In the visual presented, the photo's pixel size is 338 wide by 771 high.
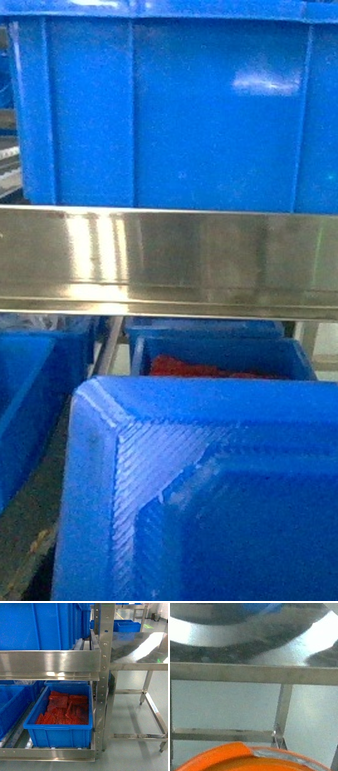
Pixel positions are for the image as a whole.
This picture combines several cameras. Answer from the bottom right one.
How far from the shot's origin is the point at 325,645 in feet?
2.732

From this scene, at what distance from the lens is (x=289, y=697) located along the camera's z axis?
144.7 cm

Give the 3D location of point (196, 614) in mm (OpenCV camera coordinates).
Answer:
(-159, -199, 960)

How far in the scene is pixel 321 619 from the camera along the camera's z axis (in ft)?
3.308

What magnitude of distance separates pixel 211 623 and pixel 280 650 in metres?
0.225

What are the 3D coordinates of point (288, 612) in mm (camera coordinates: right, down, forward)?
(96, -215, 1049)

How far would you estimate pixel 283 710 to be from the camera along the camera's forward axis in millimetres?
1472

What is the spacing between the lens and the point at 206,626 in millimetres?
884

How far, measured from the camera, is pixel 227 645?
30.88 inches

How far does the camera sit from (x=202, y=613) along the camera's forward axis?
0.981 metres

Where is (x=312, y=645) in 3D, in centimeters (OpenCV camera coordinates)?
(12.7, -9.3, 82.7)

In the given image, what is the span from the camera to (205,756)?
0.071 m

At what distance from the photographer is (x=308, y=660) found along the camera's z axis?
0.741 metres
